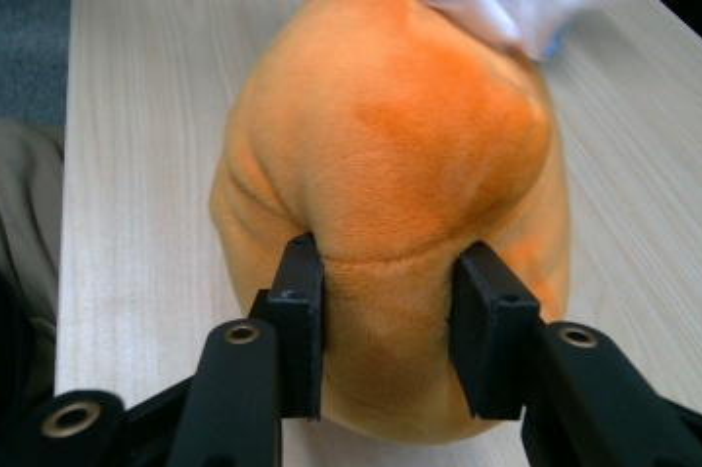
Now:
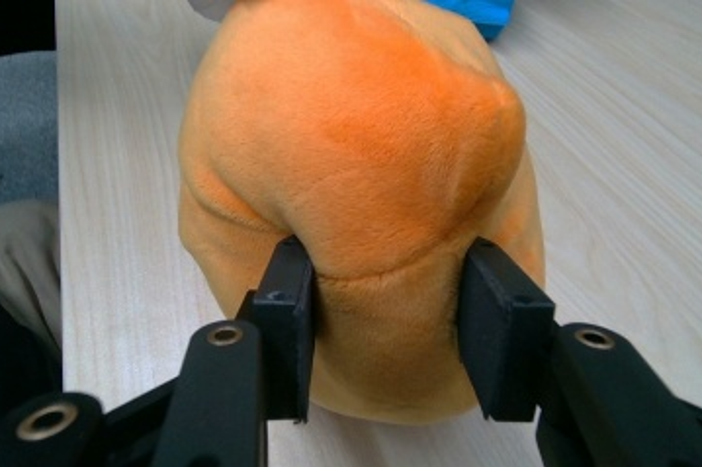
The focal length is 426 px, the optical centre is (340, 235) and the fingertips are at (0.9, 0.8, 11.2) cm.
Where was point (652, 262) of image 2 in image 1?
[651, 328]
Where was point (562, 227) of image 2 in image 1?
[576, 276]
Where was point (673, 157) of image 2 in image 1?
[680, 226]
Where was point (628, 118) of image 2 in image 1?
[646, 178]
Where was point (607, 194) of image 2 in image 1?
[619, 251]
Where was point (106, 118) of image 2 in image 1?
[126, 56]
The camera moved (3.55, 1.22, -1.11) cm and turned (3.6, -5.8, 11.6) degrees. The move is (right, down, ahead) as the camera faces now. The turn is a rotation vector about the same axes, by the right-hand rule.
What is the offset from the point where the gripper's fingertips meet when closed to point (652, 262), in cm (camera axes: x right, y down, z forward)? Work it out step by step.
Match in image 1: (651, 328)
Lens distortion: small
Corrected for the turn = (651, 328) rotated by (-3.6, 5.8, -11.6) degrees = (744, 290)
Shift in x = 744 − 652 = 92 px
Pixels from centre = 744 − 340 = 404 px
Depth = (focal length × move right − pixels from centre × move ahead) ÷ shift = (426 × 3.55 − 404 × (-1.11)) ÷ 92 = (1512.3 − (-448.44)) ÷ 92 = 1960.74 ÷ 92 = 21.3 cm
Right of the camera = (x − centre x) × depth ÷ focal length = (652 − 340) × 21.3 ÷ 426 = 15.6 cm
Down from the camera = (y − centre y) × depth ÷ focal length = (262 − 235) × 21.3 ÷ 426 = 1.4 cm
From the fingertips = (right, down, depth) − fingertips = (15.6, 1.4, 21.3) − (0.9, 0.8, 11.2) = (14.7, 0.6, 10.1) cm
Between the fingers? no
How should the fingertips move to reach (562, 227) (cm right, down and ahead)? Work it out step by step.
Match in image 1: (576, 276)
Lens distortion: small
Corrected for the turn = (576, 276) rotated by (-3.6, 5.8, -11.6) degrees = (644, 250)
Shift in x = 644 − 562 = 82 px
Pixels from centre = 644 − 340 = 304 px
Depth = (focal length × move right − pixels from centre × move ahead) ÷ shift = (426 × 3.55 − 304 × (-1.11)) ÷ 82 = (1512.3 − (-337.44)) ÷ 82 = 1849.74 ÷ 82 = 22.6 cm
Right of the camera = (x − centre x) × depth ÷ focal length = (562 − 340) × 22.6 ÷ 426 = 11.8 cm
Down from the camera = (y − centre y) × depth ÷ focal length = (227 − 235) × 22.6 ÷ 426 = -0.4 cm
From the fingertips = (right, down, depth) − fingertips = (11.8, -0.4, 22.6) − (0.9, 0.8, 11.2) = (10.9, -1.2, 11.4) cm
Between the fingers? no
